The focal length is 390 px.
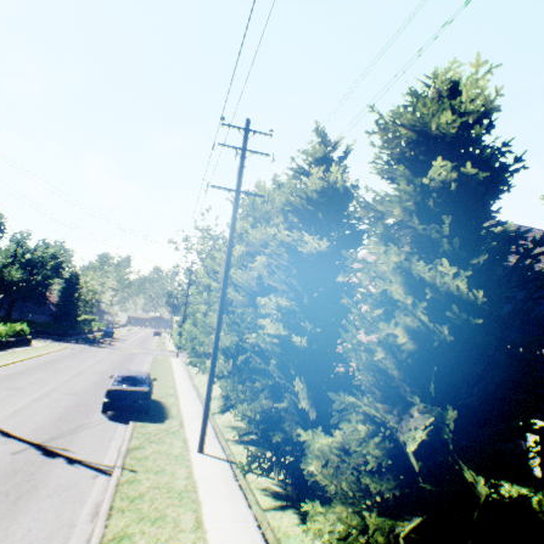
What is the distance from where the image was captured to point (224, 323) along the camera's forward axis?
23036 millimetres

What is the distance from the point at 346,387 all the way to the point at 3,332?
34.9m

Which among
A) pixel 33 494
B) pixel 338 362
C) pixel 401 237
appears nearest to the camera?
pixel 401 237

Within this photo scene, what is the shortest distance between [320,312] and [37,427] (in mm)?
10396

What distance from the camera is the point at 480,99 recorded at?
6324 mm

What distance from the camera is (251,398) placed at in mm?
11079

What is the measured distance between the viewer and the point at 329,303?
1200 centimetres

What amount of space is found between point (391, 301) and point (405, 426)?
1.76m

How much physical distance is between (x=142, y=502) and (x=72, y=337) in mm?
54185

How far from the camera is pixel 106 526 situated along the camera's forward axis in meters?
7.81

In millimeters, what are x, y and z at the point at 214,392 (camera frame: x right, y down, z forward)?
(-3343, 6923, 23297)

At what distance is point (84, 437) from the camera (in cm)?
1322

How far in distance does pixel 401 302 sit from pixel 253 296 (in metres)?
11.5

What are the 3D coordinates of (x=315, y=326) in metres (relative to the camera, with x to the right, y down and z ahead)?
(1.27, 1.55, 11.57)

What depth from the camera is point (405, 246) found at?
22.5ft

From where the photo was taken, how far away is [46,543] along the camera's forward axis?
23.6 ft

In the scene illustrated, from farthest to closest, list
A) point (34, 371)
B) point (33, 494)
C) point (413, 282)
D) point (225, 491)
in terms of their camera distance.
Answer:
point (34, 371) > point (225, 491) > point (33, 494) > point (413, 282)

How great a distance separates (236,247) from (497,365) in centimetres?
1693

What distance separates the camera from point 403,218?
664 cm

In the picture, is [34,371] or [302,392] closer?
[302,392]

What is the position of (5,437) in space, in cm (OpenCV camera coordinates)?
(-815, 501, 1214)

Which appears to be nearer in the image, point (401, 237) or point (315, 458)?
point (315, 458)

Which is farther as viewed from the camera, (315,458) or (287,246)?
(287,246)
